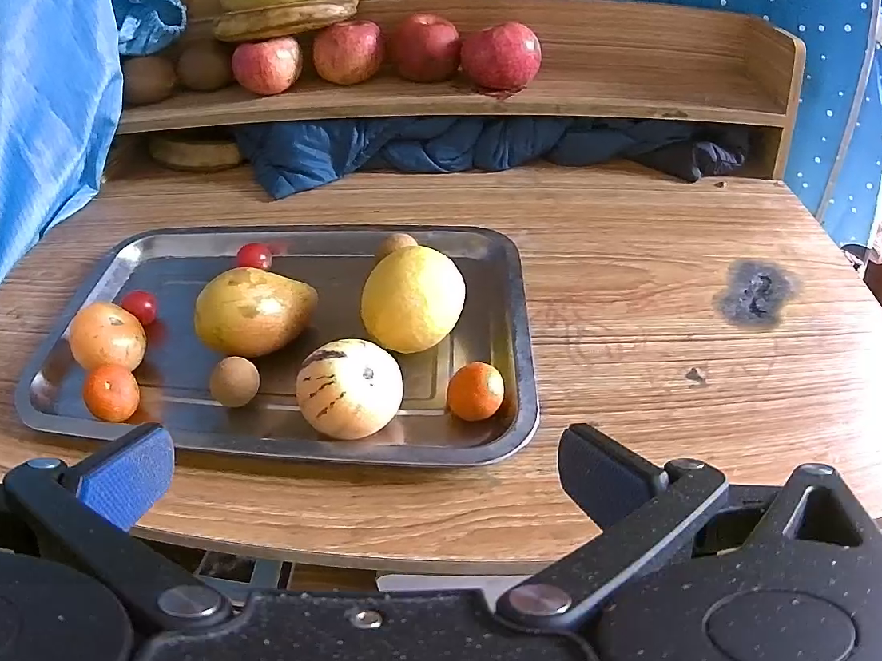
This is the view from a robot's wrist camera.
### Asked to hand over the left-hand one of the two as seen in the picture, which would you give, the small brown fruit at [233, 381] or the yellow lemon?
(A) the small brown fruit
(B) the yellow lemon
A

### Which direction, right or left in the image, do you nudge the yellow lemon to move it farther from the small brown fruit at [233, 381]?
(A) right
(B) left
A

